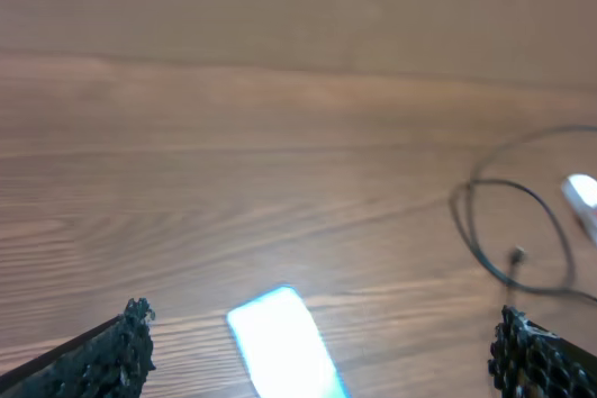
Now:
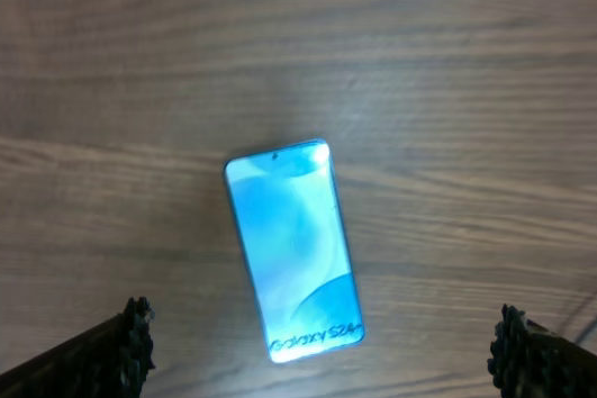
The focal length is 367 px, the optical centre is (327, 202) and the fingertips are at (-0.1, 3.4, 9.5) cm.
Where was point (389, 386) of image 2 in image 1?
out of view
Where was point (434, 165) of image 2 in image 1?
[358, 285]
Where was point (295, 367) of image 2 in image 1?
out of view
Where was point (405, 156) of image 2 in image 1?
[339, 284]
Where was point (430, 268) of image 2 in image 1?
[385, 353]
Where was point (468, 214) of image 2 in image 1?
[391, 309]
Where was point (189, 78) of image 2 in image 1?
[194, 267]
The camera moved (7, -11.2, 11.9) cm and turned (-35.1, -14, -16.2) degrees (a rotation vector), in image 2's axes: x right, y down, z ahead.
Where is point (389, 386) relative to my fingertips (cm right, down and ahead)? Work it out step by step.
Same point in image 1: out of view, so can't triangulate
Estimated depth ≈ 29.9 cm
Right of the camera ≈ 5.1 cm
Down from the camera ≈ 15.2 cm
Offset = (right, down, depth) - fingertips = (5.1, 15.2, 29.9) - (-0.1, 3.4, 9.5) = (5.2, 11.8, 20.4) cm
Would the fingertips close on that exact spot? no
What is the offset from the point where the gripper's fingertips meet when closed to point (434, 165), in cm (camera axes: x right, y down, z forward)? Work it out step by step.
Same point in image 1: (358, 285)
Lens distortion: small
With the camera's turn undone = (358, 285) rotated by (35.1, 14, 16.2) degrees = (465, 72)
Shift in y = 72 - 165 = -93 px
Pixels from centre = 72 - 202 = -130 px
Depth = (focal length · move down - pixels from centre · move ahead) / shift = (367 · (-11.2) - (-130) · 11.9) / (-93) = (-4110.4 - (-1547)) / (-93) = -2563.4 / (-93) = 27.6 cm
Right of the camera = (x - centre x) · depth / focal length = (434 - 327) · 27.6 / 367 = 8.0 cm
Down from the camera = (y - centre y) · depth / focal length = (165 - 202) · 27.6 / 367 = -2.8 cm
Offset = (right, down, depth) - fingertips = (8.0, -2.8, 27.6) - (-0.1, 3.4, 9.5) = (8.1, -6.2, 18.1) cm
Would the fingertips close on that exact spot? no
